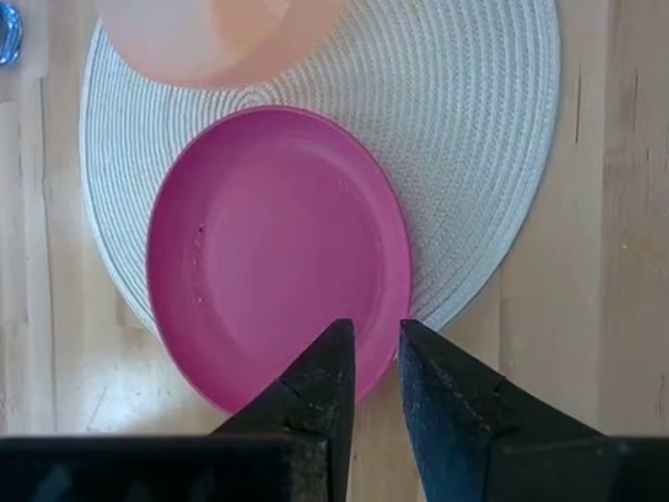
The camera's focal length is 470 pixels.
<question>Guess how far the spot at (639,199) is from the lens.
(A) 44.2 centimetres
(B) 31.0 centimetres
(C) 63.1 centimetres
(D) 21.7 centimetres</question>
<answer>D</answer>
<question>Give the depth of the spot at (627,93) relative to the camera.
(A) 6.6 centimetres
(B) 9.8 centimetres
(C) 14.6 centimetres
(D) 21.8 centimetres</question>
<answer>D</answer>
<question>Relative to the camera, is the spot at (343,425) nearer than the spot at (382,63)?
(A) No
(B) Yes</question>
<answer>B</answer>
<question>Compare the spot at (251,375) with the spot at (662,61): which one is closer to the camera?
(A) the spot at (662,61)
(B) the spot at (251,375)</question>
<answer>A</answer>
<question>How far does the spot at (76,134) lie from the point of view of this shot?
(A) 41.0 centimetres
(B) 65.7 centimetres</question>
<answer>A</answer>
